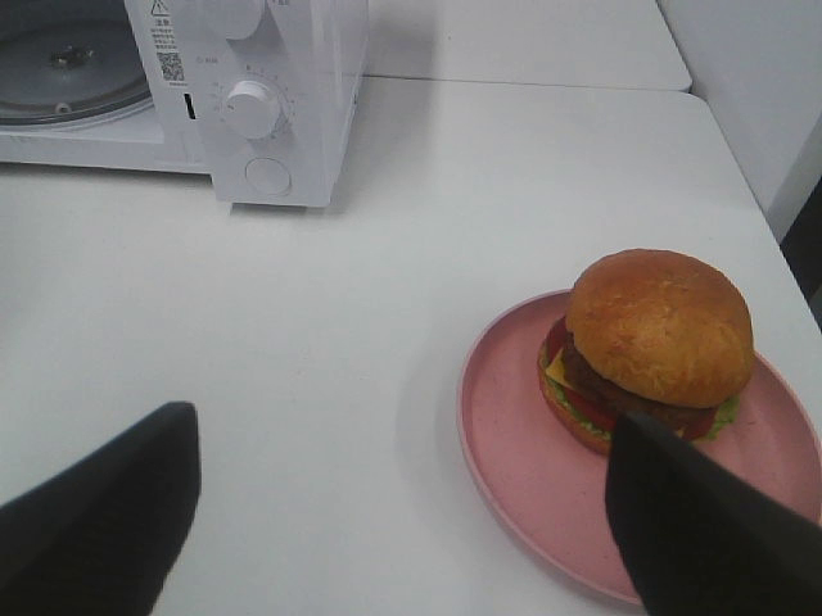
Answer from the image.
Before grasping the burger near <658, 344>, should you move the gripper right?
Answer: yep
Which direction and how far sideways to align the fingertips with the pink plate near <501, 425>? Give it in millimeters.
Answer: 59 mm right, roughly.
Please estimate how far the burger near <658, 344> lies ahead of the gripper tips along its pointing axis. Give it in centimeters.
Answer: Still 18.9 cm.
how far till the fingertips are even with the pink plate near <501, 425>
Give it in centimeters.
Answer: About 22.7 cm.
